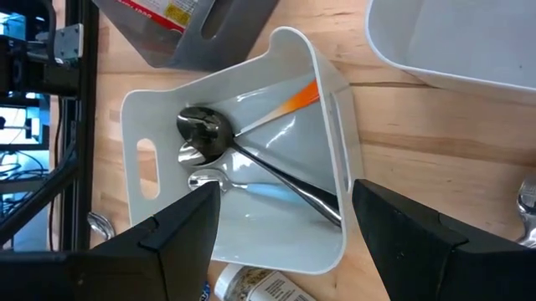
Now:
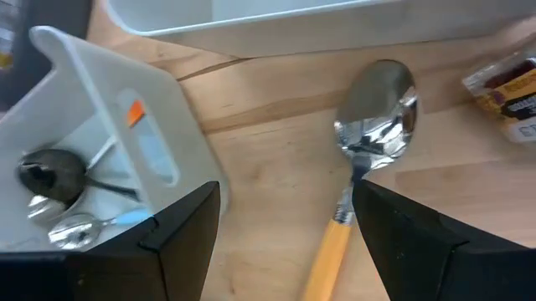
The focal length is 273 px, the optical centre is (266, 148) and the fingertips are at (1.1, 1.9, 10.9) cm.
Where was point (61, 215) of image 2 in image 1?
[203, 166]
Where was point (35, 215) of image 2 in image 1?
[183, 160]
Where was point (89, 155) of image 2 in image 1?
[239, 124]
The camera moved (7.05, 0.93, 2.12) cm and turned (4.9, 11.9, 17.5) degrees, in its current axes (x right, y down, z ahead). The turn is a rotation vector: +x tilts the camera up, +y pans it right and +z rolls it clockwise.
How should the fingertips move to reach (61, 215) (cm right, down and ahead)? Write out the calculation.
In image 1: (203, 166)
Lens distortion: small
With the camera's turn undone = (203, 166) rotated by (-4.9, -11.9, -17.5) degrees = (152, 220)
Disparity in x = 152 - 61 = 91 px
Pixels from centre = 152 - 266 = -114 px
Depth = (focal length × move right - pixels from centre × move ahead) / disparity = (273 × 7.05 - (-114) × 2.12) / 91 = (1924.65 - (-241.68)) / 91 = 2166.33 / 91 = 23.8 cm
Right of the camera ≈ -18.1 cm
Down from the camera ≈ 5.9 cm
Offset = (right, down, depth) - fingertips = (-18.1, 5.9, 23.8) - (1.1, 1.9, 10.9) = (-19.2, 4.0, 12.9) cm
Between the fingers? no
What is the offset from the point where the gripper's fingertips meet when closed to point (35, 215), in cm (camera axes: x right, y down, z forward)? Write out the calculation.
In image 1: (183, 160)
Lens distortion: small
With the camera's turn undone = (183, 160) rotated by (-4.9, -11.9, -17.5) degrees = (128, 222)
Disparity in x = 128 - 35 = 93 px
Pixels from centre = 128 - 266 = -138 px
Depth = (focal length × move right - pixels from centre × move ahead) / disparity = (273 × 7.05 - (-138) × 2.12) / 93 = (1924.65 - (-292.56)) / 93 = 2217.21 / 93 = 23.8 cm
Right of the camera ≈ -20.4 cm
Down from the camera ≈ 6.0 cm
Offset = (right, down, depth) - fingertips = (-20.4, 6.0, 23.8) - (1.1, 1.9, 10.9) = (-21.5, 4.1, 12.9) cm
Between the fingers? no
